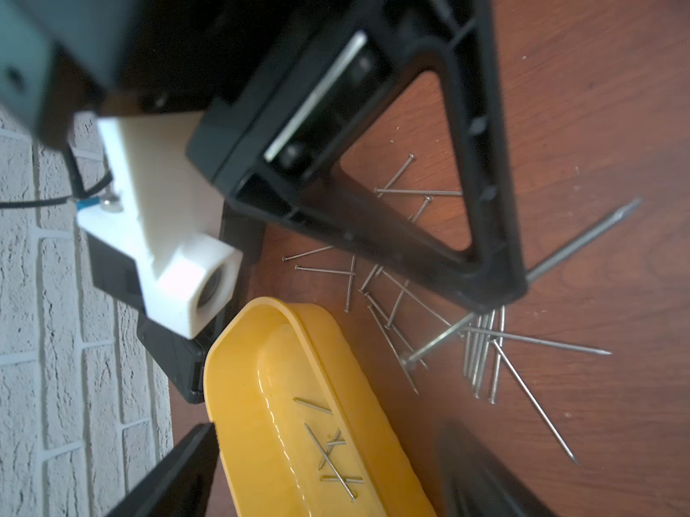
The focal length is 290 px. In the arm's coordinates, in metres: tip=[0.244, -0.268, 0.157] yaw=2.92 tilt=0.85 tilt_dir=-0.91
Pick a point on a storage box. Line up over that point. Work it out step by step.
Storage box: pixel (230, 380)
Spot straight below the gripper: (465, 345)
Error right in the picture: about -0.223 m
Error up in the picture: about -0.058 m
Picture right, in the arm's axes = (cos(yaw), sin(yaw)) = (cos(2.92), sin(2.92)) = (-0.976, 0.220)
Picture up, in the arm's axes = (-sin(yaw), cos(yaw)) = (-0.220, -0.976)
Move = error right * picture right + error up * picture up = -0.223 * (-0.976, 0.220) + (-0.058) * (-0.220, -0.976) = (0.230, 0.008) m
Target = tip + move = (0.244, -0.268) + (0.230, 0.008) = (0.474, -0.260) m
Distance to move = sqrt(0.230^2 + 0.008^2) = 0.230 m
Lined up to begin with (within 0.02 m)? 0.230 >= 0.02, so no
